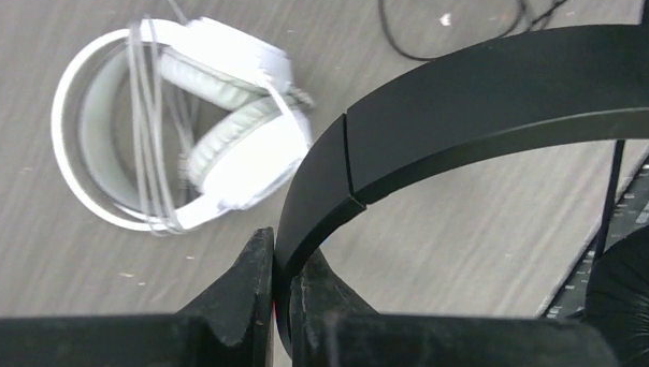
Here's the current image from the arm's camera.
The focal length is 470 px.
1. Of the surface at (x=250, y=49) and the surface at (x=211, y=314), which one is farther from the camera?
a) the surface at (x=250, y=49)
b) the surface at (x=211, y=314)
a)
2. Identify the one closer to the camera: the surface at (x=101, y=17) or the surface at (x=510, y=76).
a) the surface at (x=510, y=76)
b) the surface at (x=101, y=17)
a)
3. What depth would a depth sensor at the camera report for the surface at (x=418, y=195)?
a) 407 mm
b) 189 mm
a)
